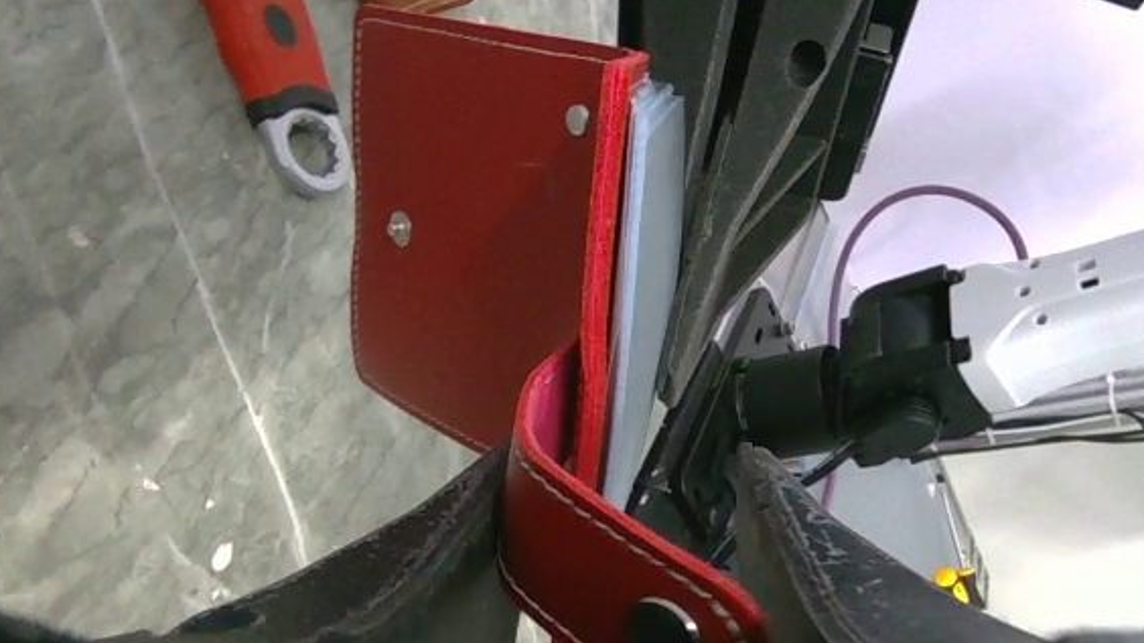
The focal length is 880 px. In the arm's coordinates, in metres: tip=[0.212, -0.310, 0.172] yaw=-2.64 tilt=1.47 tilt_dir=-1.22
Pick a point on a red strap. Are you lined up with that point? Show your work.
Red strap: pixel (585, 562)
Spot straight below the gripper: (133, 578)
Gap right in the image ≈ -0.030 m (as if seen from straight overhead; perspective puts the point's pixel right of the landing spot)
Gap up in the image ≈ -0.028 m
Image right, in the arm's axes = (cos(yaw), sin(yaw)) = (cos(-2.64), sin(-2.64)) = (-0.877, -0.481)
Image up, in the arm's axes = (-sin(yaw), cos(yaw)) = (0.481, -0.877)
Move = gap right × image right + gap up × image up = -0.030 × (-0.877, -0.481) + (-0.028) × (0.481, -0.877) = (0.013, 0.039) m
Target = tip + move = (0.212, -0.310) + (0.013, 0.039) = (0.225, -0.271) m
Length of the move = √(0.013² + 0.039²) = 0.041 m
Lined up (within 0.02 m)? 0.041 ≥ 0.02, so no
